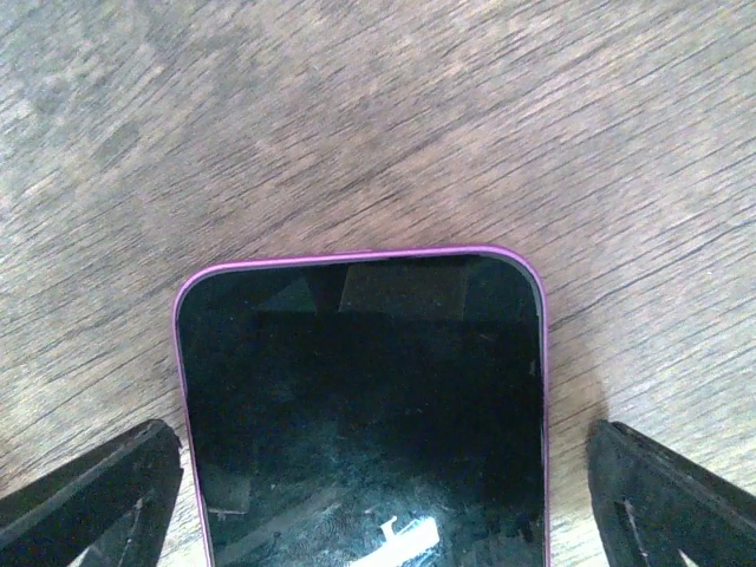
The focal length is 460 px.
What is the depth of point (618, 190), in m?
0.086
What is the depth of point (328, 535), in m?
0.095
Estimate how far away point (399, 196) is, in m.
0.089
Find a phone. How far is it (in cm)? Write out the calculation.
Location: (359, 389)
Opposite edges: (188, 410), (543, 405)
Size in the image = √((543 − 188)² + (410 − 405)²) = 355 px
True size ≈ 7.0 cm
Depth = focal length × true size / size in the image = 460 × 7.0 / 355 = 9.1 cm
